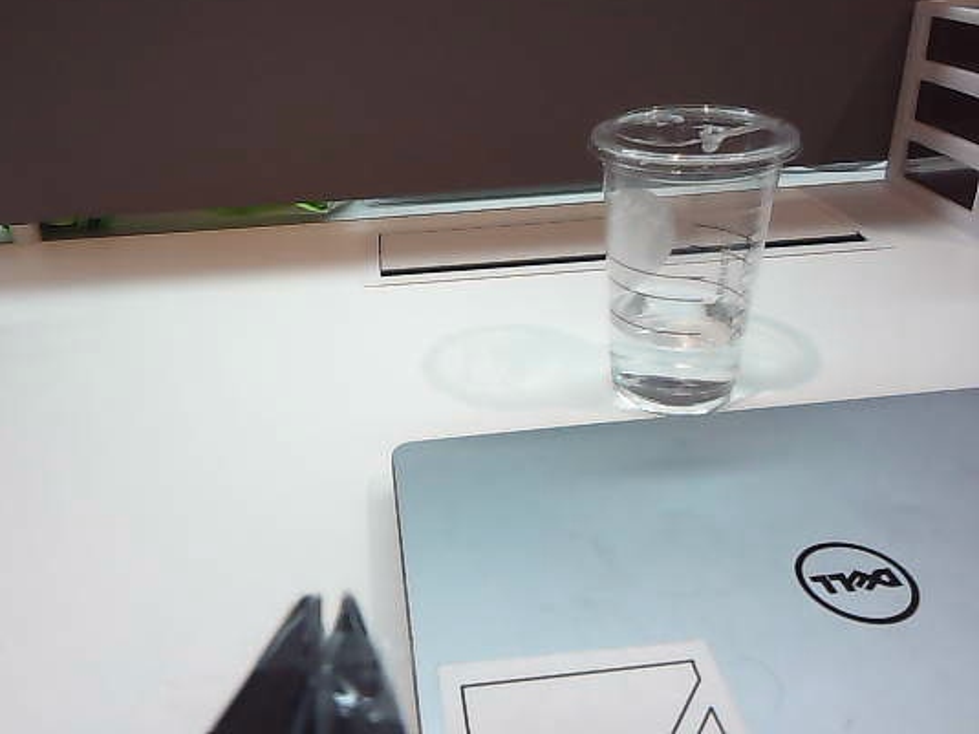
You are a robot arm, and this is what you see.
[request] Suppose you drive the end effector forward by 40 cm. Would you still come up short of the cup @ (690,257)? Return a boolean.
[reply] False
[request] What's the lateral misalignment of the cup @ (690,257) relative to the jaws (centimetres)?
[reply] right: 14.0
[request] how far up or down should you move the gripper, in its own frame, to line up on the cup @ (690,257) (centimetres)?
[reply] down: 9.5
